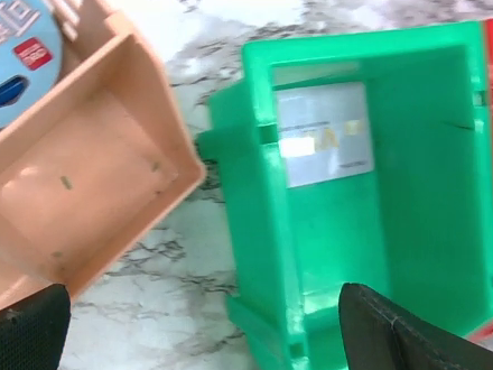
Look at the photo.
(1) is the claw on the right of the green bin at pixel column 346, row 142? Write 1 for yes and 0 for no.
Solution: 0
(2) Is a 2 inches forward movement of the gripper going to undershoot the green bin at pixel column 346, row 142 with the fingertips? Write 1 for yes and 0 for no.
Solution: 1
